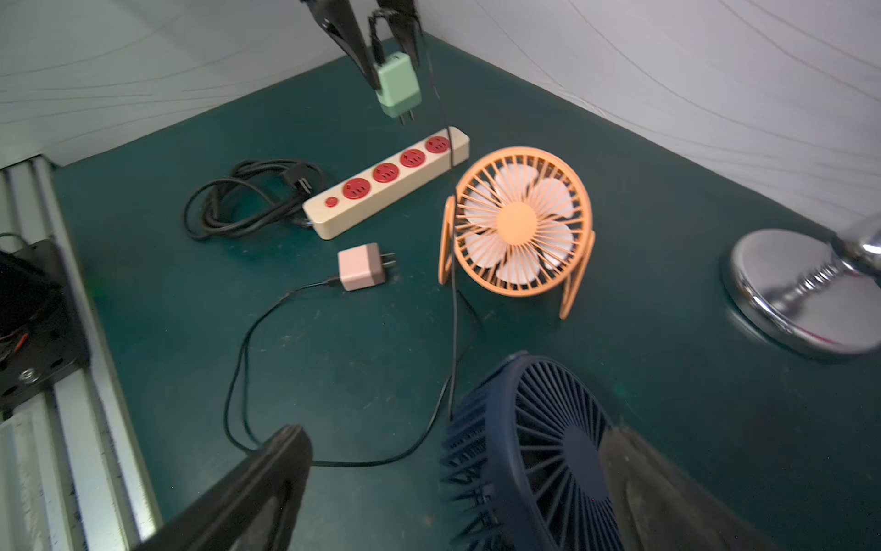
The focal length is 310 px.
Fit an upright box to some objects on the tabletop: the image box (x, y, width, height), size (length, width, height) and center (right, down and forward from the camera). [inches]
- orange fan: [438, 147, 157, 172], [7.1, 5.7, 4.8], [3.6, -2.5, 13.5] in
- pink charger: [338, 242, 57, 49], [2.4, 1.7, 1.0], [-3.4, -0.3, 14.3] in

